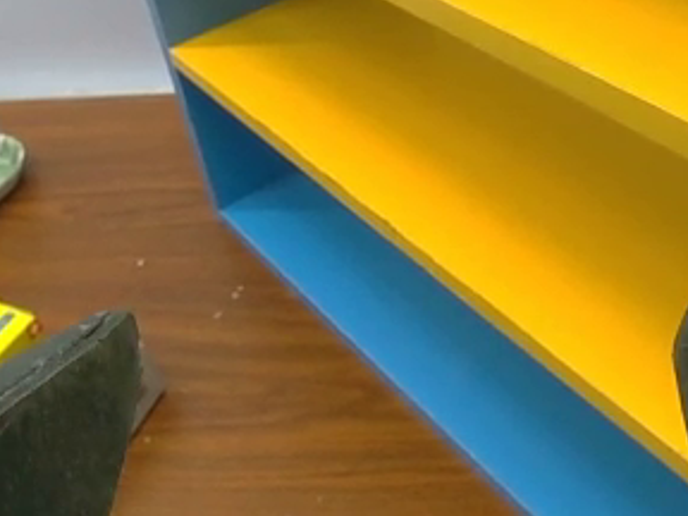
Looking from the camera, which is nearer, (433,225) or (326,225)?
(433,225)

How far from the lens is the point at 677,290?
36.4cm

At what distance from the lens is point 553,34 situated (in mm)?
277

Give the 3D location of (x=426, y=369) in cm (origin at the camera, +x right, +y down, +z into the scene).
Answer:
(4.7, 6.2, 53.2)

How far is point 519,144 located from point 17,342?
29.1 cm

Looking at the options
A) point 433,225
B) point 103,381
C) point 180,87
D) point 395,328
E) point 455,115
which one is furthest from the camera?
point 180,87

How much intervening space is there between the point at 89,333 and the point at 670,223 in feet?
1.025

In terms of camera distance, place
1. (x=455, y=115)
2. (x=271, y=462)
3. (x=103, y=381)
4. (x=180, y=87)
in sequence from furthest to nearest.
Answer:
1. (x=180, y=87)
2. (x=271, y=462)
3. (x=455, y=115)
4. (x=103, y=381)

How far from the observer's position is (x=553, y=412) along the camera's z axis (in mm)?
495

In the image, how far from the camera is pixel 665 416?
0.321 metres

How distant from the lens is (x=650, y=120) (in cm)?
25.0

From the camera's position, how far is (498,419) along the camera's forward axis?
499 mm

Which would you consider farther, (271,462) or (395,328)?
(395,328)

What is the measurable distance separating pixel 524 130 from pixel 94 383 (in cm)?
35.8

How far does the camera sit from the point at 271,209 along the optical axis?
66.3cm

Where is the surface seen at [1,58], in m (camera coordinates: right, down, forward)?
(-0.312, -0.183, 0.873)

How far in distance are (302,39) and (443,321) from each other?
0.189m

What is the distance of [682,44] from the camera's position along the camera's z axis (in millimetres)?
263

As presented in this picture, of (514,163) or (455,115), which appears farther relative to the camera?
(455,115)

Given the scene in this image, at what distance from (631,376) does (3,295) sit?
464 millimetres

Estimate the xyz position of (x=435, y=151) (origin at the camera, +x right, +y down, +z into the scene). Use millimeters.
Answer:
(45, -52, 458)

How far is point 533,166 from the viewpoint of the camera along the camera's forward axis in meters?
0.437

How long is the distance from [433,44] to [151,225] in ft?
0.864
